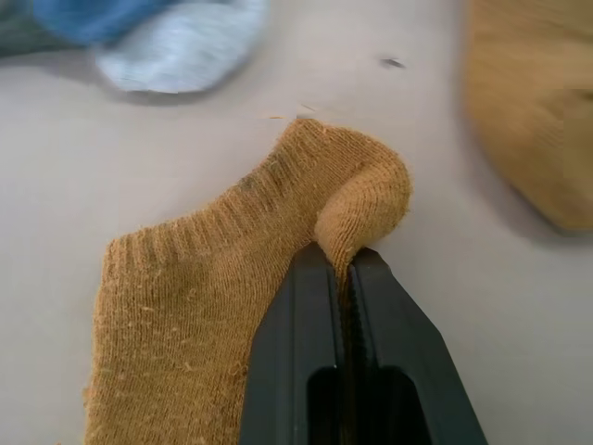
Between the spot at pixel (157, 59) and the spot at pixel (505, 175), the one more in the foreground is the spot at pixel (505, 175).
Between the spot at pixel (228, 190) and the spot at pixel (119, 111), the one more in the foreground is the spot at pixel (228, 190).
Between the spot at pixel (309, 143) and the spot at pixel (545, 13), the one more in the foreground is the spot at pixel (309, 143).
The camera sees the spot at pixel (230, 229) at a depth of 0.103 m.
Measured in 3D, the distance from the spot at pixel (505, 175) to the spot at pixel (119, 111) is 0.144 m.
